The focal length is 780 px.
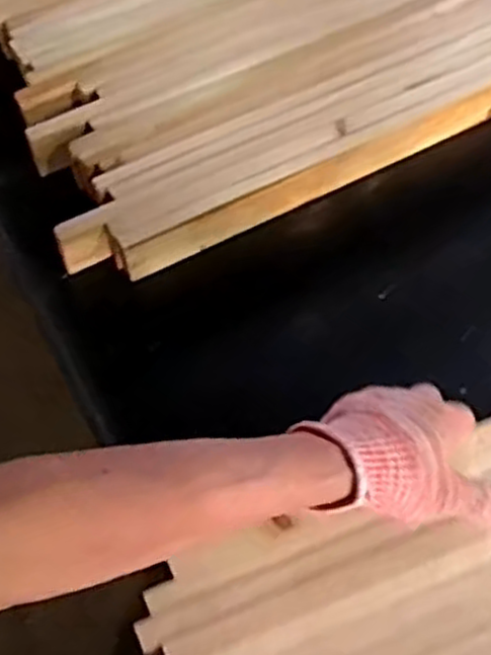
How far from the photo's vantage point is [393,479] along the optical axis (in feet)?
1.575

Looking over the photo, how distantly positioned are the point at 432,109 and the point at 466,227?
12.3 cm

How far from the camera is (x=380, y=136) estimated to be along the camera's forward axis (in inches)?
30.69

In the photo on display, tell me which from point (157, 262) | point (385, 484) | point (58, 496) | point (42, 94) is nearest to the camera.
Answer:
point (58, 496)

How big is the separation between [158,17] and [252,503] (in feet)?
2.028

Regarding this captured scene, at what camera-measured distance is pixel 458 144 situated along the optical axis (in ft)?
2.697

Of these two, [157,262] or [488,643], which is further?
[157,262]

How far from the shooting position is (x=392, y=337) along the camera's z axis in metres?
0.692

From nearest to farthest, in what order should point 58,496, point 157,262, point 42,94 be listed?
point 58,496 → point 157,262 → point 42,94

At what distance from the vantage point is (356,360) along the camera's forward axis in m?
0.676

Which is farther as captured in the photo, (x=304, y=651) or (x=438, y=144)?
(x=438, y=144)

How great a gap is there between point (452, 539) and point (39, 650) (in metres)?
0.959

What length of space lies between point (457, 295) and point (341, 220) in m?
0.134

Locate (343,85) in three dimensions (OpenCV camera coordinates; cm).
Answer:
(10.0, -24.3, 80.9)

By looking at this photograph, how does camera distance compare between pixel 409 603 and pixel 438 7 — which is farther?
pixel 438 7

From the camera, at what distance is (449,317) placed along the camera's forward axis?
71.3cm

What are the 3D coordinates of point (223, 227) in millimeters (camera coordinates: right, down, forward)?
(-21, -93, 747)

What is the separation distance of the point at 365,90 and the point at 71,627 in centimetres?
97.1

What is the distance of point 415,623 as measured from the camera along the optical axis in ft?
1.656

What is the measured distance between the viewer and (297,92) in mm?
807

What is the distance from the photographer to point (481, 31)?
33.07 inches

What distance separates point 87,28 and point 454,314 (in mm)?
502

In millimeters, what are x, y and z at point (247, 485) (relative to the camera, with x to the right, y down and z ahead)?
(1, 91, 440)
